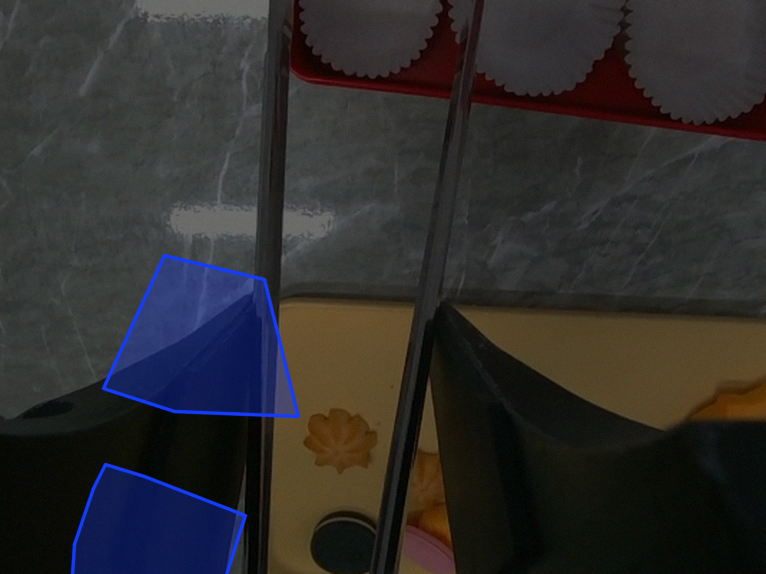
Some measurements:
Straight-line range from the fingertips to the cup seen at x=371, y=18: 6.1 in.
